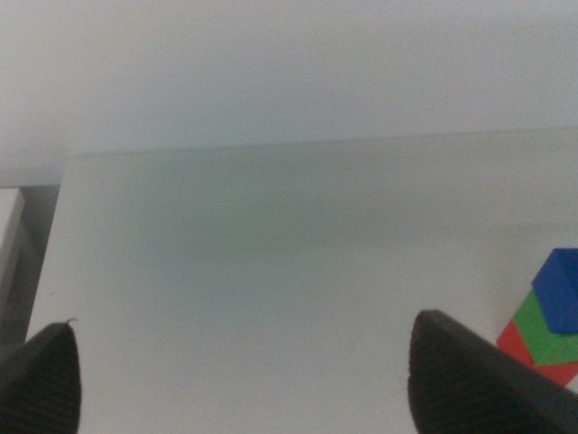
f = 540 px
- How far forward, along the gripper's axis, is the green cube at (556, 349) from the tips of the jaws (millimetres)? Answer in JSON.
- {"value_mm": 289}
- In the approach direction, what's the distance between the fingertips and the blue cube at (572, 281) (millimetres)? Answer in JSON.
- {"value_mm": 270}
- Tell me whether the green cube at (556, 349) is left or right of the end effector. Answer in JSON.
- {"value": "right"}
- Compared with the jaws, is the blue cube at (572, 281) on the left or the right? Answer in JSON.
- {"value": "right"}
